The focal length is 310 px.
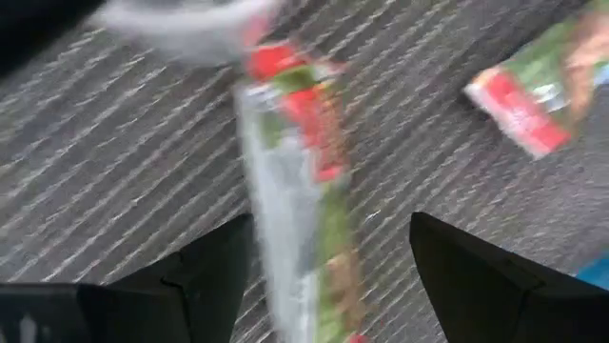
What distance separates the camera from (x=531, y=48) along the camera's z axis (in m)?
0.134

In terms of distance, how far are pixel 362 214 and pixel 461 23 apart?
99 millimetres

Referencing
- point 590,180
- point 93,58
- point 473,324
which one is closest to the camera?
point 473,324

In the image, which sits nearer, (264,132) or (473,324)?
(473,324)

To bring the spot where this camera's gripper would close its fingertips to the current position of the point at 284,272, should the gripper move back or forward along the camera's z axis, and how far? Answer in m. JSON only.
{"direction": "forward", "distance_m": 0.020}

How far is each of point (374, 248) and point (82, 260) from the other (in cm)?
12.3

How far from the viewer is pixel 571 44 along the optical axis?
134mm

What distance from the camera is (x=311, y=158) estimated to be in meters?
0.105

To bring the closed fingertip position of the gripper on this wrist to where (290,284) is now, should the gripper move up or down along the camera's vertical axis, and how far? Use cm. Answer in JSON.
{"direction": "down", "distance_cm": 2.7}

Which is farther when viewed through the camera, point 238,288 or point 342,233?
point 342,233

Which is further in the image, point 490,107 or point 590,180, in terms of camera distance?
point 590,180

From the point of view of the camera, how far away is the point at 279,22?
0.119 m

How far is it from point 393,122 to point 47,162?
138mm

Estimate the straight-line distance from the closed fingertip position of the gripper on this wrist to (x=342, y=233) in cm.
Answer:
0.9

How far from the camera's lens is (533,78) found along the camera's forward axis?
0.132 meters

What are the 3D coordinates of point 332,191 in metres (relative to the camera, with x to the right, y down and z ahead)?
(0.009, 0.006, 0.110)

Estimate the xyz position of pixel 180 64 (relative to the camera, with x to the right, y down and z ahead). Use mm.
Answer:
(-47, -41, 115)

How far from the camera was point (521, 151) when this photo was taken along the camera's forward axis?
0.523ft

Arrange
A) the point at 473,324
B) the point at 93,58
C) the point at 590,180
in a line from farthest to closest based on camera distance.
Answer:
the point at 590,180, the point at 93,58, the point at 473,324

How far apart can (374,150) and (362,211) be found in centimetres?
2.9

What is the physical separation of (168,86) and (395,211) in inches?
4.40

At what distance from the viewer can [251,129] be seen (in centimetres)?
11.7

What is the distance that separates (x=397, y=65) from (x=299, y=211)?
0.254 feet

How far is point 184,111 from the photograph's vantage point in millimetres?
118

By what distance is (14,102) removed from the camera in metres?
0.105

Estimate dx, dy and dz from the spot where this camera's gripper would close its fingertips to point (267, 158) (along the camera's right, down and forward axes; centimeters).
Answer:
(-2.5, -2.5, 0.9)

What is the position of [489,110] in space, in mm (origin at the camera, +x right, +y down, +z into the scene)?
(83, -29, 138)
